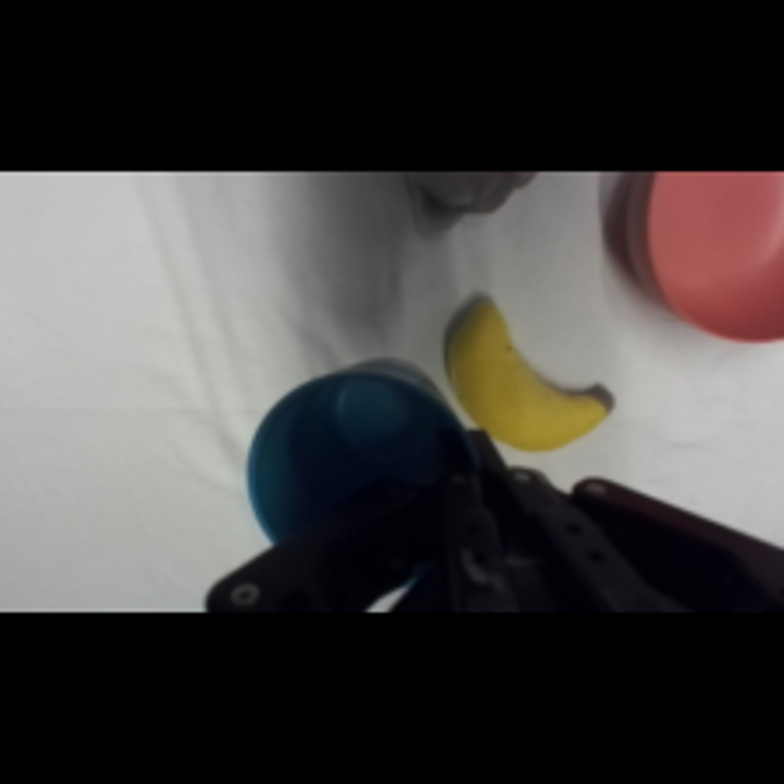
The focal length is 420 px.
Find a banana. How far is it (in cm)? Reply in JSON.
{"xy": [498, 390], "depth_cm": 29.6}
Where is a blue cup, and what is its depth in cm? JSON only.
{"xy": [334, 439], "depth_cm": 18.9}
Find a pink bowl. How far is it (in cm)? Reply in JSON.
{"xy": [708, 243], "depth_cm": 30.5}
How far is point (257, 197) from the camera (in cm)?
28.8
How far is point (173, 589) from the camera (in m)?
0.381
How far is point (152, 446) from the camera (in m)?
0.339
